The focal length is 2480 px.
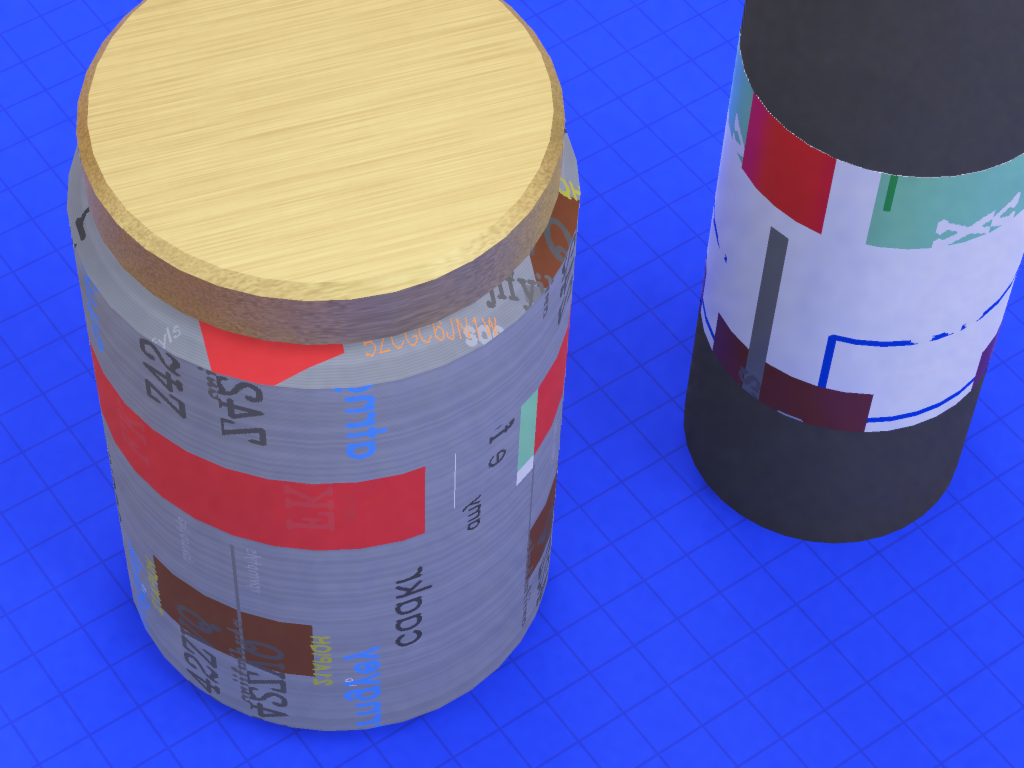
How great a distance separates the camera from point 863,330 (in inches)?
18.17

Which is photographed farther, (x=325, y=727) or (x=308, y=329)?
(x=325, y=727)

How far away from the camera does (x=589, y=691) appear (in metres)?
0.496

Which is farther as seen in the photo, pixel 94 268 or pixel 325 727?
pixel 325 727

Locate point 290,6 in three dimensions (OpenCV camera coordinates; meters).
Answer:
(-0.037, -0.063, 0.416)

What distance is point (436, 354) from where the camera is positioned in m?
0.396

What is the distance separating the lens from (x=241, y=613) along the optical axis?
0.452 m

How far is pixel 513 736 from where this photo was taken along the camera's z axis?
489 mm

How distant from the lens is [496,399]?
0.415m

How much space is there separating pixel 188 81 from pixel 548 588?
0.152 m

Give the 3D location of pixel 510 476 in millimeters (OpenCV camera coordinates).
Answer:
(0, 16, 439)

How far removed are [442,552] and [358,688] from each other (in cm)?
4.3

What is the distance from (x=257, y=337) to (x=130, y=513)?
81 mm

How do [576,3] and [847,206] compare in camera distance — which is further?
[576,3]

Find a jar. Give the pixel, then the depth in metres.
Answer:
(329, 340), 0.389 metres

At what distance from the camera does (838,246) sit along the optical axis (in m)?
0.445

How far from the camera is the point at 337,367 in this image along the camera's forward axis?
39.3cm
